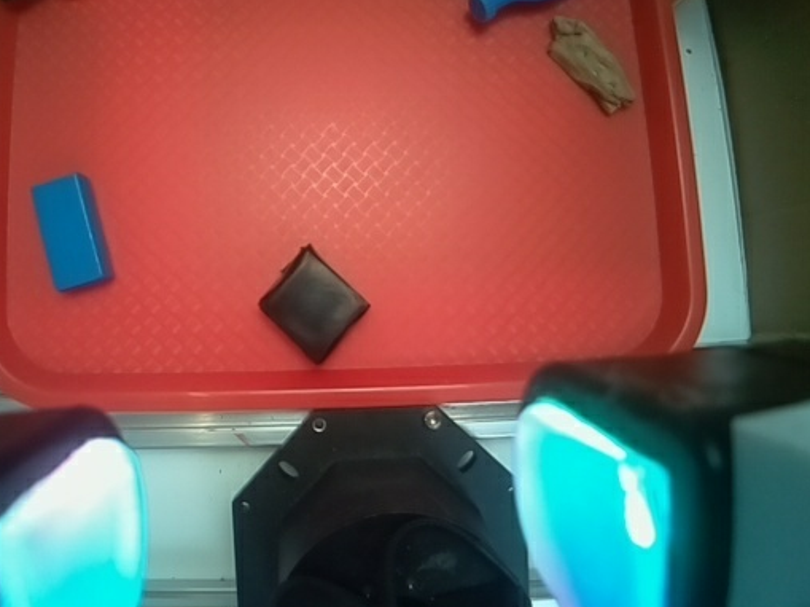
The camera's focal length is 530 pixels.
Q: is the blue block over 1.9 inches wide
A: Nope.
Q: Give me the depth of the blue block. I need it in inches. Roughly is fine. Tell me briefly.
A: 11 inches, roughly.
